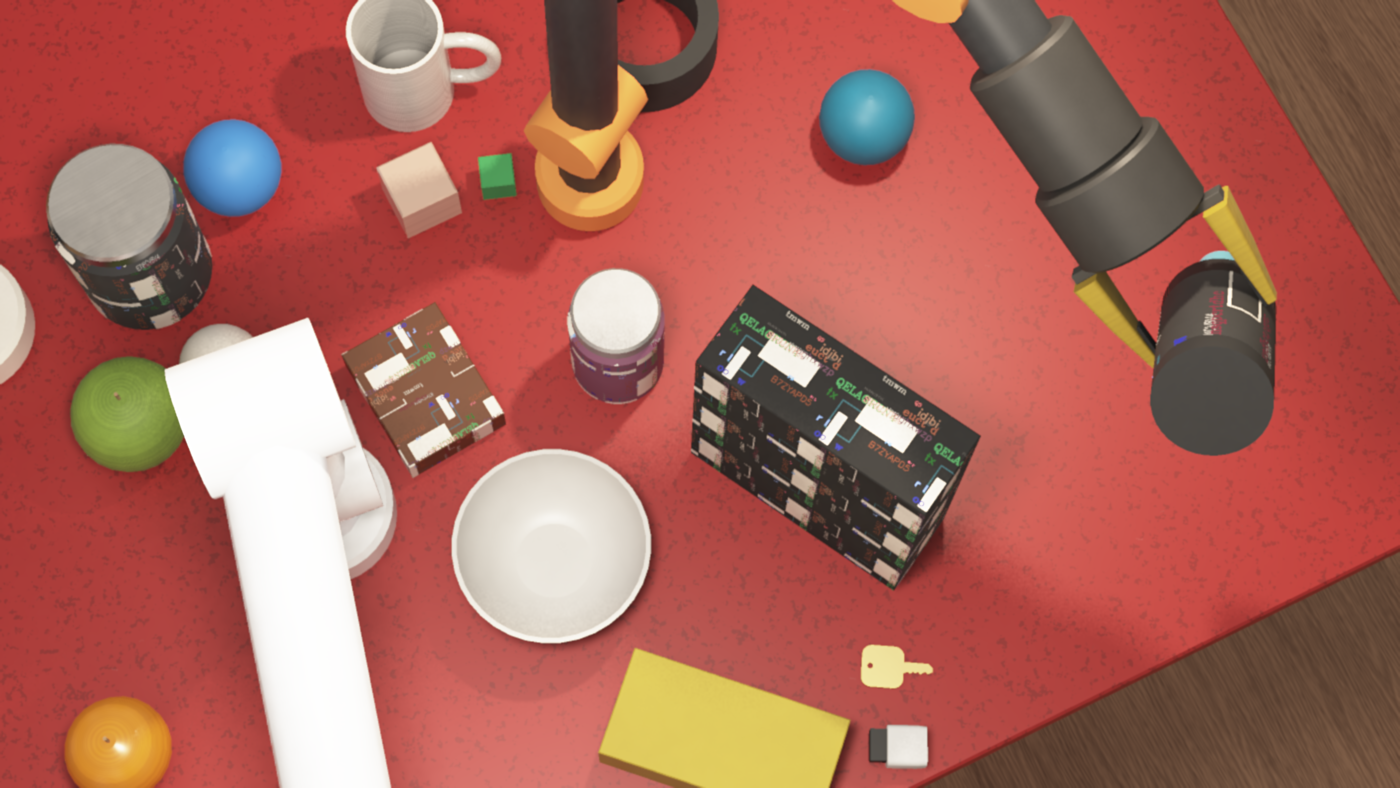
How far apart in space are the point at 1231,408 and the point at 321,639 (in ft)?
1.602

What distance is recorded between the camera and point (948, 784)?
2.490 meters

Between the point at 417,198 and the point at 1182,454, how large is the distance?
55.2 cm

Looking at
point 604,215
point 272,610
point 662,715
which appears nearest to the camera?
point 272,610

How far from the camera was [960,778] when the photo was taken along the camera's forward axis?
8.176 feet

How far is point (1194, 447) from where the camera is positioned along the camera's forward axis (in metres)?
1.313

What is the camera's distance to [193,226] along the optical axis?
164.8cm

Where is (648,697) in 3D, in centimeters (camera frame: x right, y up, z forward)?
(-3.3, -19.6, 159.8)

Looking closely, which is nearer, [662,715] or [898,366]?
[662,715]

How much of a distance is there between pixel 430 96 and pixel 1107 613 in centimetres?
58.2

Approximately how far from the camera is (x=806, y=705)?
62.93 inches

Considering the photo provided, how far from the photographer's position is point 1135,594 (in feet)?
5.466

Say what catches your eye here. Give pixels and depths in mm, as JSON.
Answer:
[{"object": "box", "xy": [716, 731], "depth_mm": 1592}, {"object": "block", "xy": [419, 190], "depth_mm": 1699}]

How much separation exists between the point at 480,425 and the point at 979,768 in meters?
1.000

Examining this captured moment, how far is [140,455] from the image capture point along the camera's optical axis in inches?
64.18

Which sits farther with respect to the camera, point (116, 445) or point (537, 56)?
point (537, 56)

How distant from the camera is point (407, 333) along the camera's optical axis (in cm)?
168.3

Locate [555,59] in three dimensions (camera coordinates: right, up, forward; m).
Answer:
(-0.088, 0.205, 1.515)
